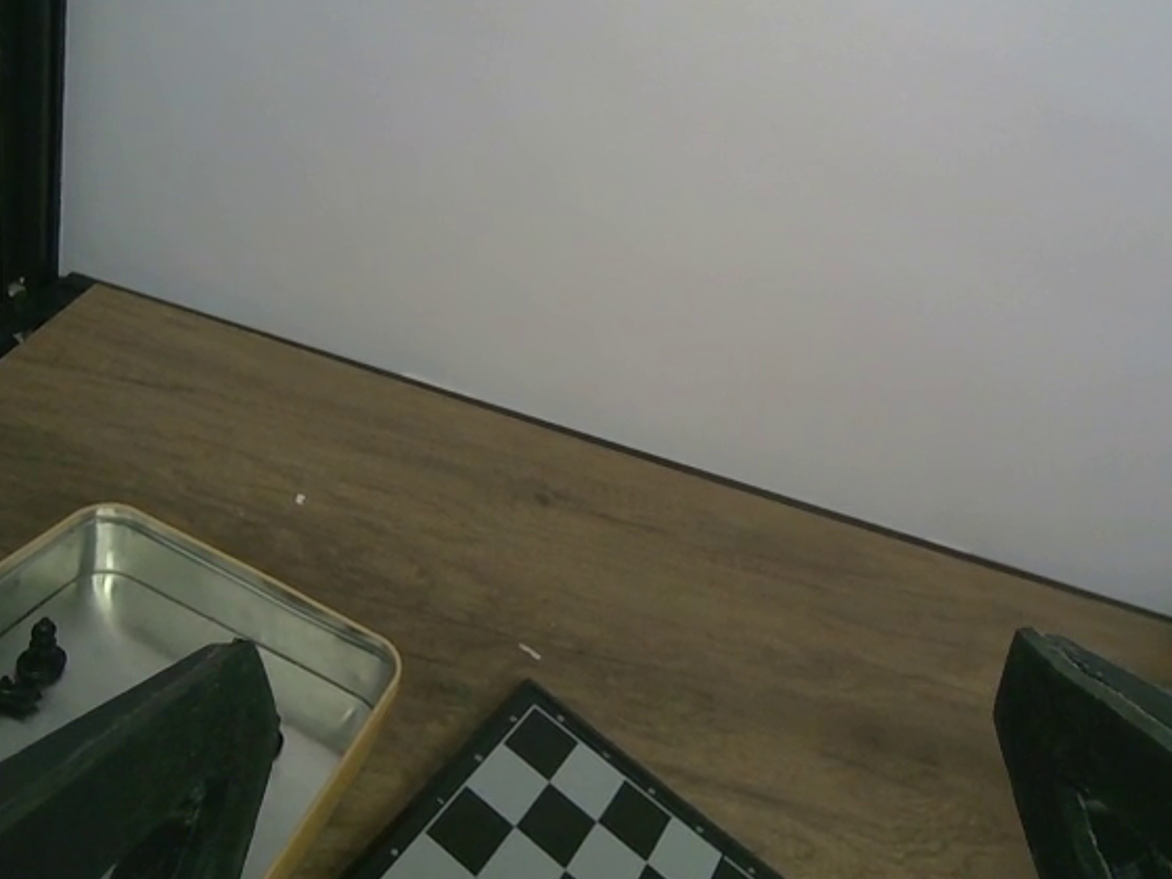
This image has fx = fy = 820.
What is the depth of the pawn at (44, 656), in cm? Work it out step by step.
Actual size ≈ 2.6 cm
Edge pixels: (31, 684), (56, 631)
Size in the image = √((56 - 31)² + (684 - 631)²) = 59 px
Distance from the camera = focal length · actual size / size in the image = 820 · 2.6 / 59 = 36.1 cm
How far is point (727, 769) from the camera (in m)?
0.50
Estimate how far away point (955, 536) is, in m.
0.83
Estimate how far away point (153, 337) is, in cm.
60.9
